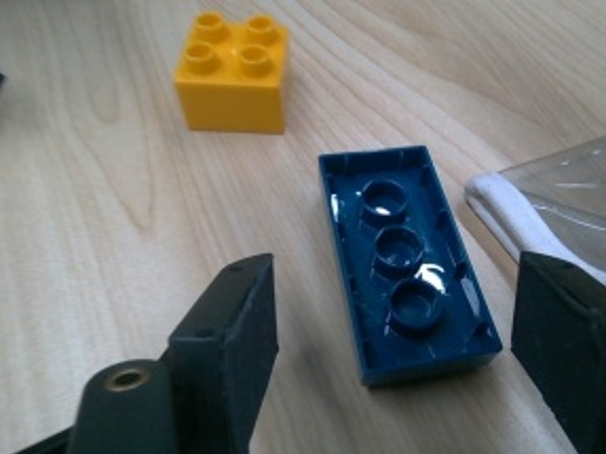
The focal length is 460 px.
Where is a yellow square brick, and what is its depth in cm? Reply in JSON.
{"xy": [231, 72], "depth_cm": 13.8}
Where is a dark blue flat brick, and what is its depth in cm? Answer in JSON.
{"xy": [408, 265], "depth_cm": 11.2}
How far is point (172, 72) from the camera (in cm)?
16.6
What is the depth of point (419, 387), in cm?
10.9
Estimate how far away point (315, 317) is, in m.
0.117
